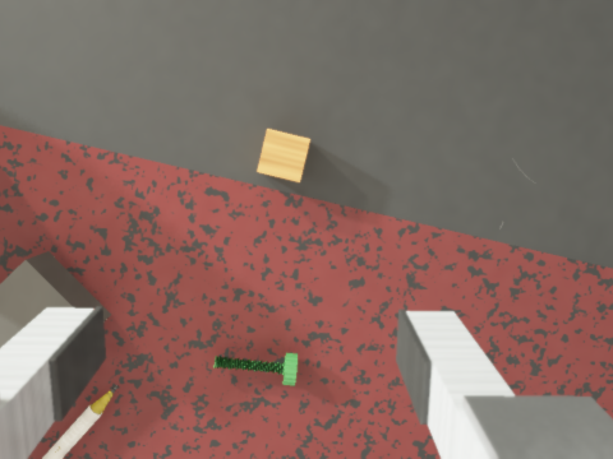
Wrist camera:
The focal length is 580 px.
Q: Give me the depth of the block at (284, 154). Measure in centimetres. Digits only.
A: 24.6
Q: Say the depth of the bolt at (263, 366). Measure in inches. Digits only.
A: 10.5
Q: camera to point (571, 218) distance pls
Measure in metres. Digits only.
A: 0.272
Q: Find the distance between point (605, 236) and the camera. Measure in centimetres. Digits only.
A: 27.3
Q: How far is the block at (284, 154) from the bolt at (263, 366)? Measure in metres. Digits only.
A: 0.097
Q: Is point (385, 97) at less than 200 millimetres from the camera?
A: no
